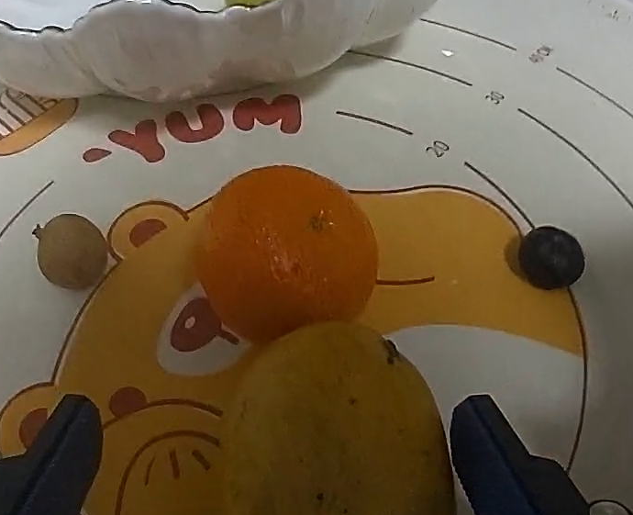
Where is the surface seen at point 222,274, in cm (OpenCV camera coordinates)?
(-2.2, 0.4, 13.2)

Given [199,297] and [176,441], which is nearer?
[176,441]

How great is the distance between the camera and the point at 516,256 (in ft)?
0.58

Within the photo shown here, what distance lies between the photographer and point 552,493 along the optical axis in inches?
3.10

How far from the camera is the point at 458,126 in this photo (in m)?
0.22

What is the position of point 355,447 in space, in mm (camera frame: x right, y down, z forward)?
(8, 35, 101)

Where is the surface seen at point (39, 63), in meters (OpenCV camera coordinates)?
(-0.092, -0.065, 0.165)

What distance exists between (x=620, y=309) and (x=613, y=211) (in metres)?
0.05

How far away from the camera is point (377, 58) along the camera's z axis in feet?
0.82

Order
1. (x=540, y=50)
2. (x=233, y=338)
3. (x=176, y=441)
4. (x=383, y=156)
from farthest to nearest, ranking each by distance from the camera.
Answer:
(x=540, y=50)
(x=383, y=156)
(x=233, y=338)
(x=176, y=441)

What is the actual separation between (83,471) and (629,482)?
0.14 metres

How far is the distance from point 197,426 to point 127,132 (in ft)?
0.42

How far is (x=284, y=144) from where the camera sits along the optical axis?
8.24 inches

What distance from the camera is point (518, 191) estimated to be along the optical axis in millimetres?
197

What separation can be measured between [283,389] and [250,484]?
0.78 inches

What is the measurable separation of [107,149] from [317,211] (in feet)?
0.37

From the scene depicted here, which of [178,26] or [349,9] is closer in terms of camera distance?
[178,26]

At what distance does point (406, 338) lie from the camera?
158 mm

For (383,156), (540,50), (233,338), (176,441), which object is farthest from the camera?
(540,50)

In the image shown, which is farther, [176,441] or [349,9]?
[349,9]

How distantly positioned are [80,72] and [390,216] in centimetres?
11.5

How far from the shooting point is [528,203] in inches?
7.60

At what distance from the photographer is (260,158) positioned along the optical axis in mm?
204
